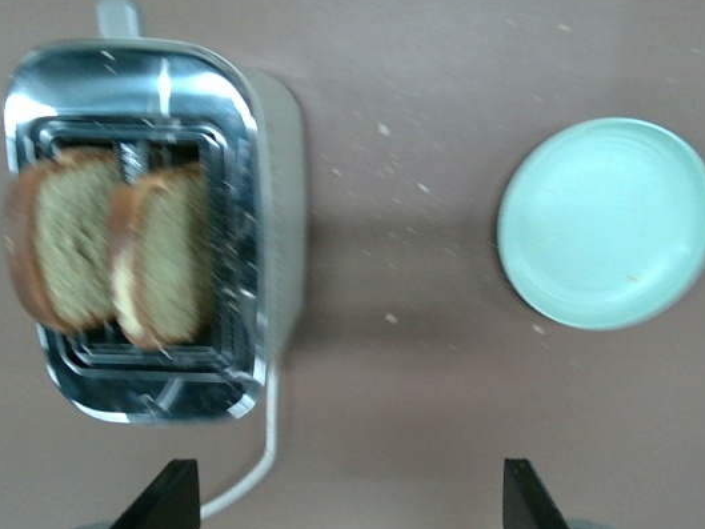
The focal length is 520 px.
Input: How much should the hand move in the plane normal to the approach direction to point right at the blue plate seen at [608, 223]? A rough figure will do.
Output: Right: 22 centimetres / up: 8 centimetres
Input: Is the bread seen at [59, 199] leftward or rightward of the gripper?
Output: Left
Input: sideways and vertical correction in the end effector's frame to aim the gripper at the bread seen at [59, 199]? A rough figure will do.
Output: Left: 17 centimetres / up: 9 centimetres
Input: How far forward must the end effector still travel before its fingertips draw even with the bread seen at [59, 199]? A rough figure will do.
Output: ~13 centimetres
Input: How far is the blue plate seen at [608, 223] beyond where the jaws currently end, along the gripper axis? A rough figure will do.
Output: ~34 centimetres
